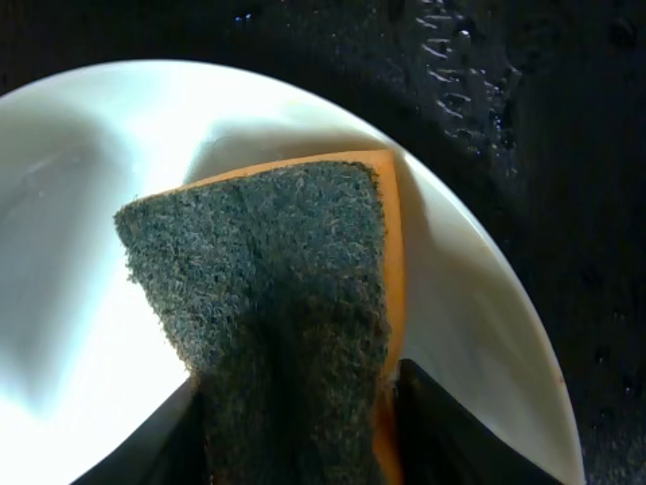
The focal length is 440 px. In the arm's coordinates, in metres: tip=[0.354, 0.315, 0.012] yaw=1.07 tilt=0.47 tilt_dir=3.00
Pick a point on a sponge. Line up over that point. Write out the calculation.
Sponge: pixel (269, 297)
Where the gripper would land: (292, 401)
Error right in the picture ≈ -0.003 m
Error up in the picture ≈ 0.024 m
Picture right, in the arm's axes = (cos(yaw), sin(yaw)) = (cos(1.07), sin(1.07)) = (0.480, 0.877)
Picture up, in the arm's axes = (-sin(yaw), cos(yaw)) = (-0.877, 0.480)
Move = error right × picture right + error up × picture up = -0.003 × (0.480, 0.877) + 0.024 × (-0.877, 0.480) = (-0.022, 0.009) m
Target = tip + move = (0.354, 0.315) + (-0.022, 0.009) = (0.332, 0.324) m
Distance to move = √((-0.022)² + 0.009²) = 0.024 m
Lined up to begin with (within 0.02 m)? 0.024 ≥ 0.02, so no
